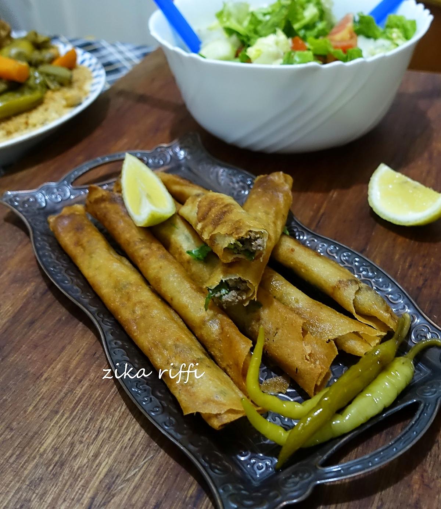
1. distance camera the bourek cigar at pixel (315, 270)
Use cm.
35.9
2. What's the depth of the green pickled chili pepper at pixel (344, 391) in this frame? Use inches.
11.9
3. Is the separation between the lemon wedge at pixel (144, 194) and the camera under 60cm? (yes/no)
yes
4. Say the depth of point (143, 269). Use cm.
37.5
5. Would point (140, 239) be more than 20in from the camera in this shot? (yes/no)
no
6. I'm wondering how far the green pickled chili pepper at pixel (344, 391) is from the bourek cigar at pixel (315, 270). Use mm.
80
